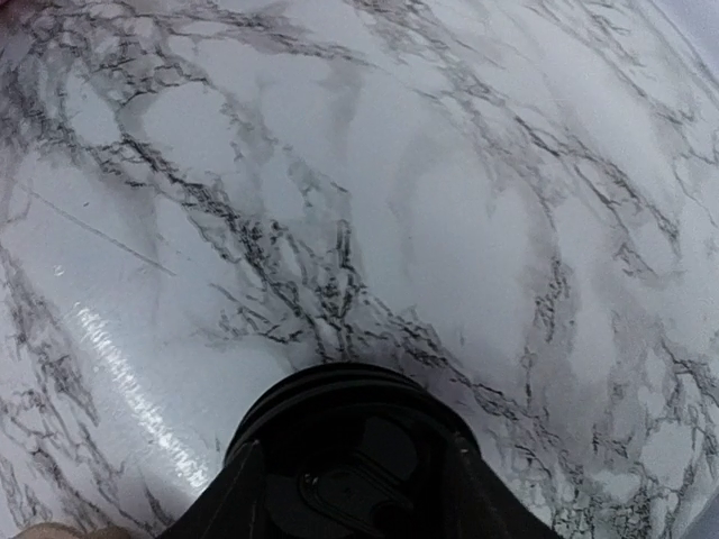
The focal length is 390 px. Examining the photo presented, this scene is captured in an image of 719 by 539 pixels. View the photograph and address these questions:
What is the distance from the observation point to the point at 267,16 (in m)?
0.18

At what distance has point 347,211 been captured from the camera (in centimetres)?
17.0

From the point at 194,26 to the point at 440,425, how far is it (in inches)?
9.19

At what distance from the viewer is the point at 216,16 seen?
18.4 centimetres

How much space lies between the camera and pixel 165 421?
154mm

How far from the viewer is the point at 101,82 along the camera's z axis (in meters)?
0.18

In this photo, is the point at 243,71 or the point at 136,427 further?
the point at 243,71

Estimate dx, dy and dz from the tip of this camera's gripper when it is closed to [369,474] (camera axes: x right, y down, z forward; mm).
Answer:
(5, 14, 18)

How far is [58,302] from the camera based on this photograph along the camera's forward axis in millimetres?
160

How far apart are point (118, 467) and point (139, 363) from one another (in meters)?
0.06

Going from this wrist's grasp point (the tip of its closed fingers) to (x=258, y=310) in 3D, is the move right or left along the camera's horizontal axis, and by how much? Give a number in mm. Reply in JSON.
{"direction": "left", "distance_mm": 40}

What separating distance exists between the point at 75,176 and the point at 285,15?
0.480 ft

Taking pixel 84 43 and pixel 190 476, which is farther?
pixel 84 43

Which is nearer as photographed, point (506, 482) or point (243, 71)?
point (506, 482)

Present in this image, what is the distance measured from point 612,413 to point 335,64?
23.1 centimetres

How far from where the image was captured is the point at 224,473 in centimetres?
7.6

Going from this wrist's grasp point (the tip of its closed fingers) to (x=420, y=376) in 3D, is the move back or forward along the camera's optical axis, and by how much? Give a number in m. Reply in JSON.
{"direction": "forward", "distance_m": 0.067}

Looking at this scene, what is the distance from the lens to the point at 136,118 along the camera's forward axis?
0.571 ft

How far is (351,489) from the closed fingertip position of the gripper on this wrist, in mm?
27

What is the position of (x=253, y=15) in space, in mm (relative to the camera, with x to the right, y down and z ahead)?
(-55, -144, 185)

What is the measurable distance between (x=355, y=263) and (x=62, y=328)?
152 millimetres

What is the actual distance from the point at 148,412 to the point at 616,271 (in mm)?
242

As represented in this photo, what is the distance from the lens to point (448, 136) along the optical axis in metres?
0.18

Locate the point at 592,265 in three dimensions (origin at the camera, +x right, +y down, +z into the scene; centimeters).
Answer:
(12.2, -0.1, 17.0)

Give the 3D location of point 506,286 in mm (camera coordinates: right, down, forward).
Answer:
(71, 9, 167)
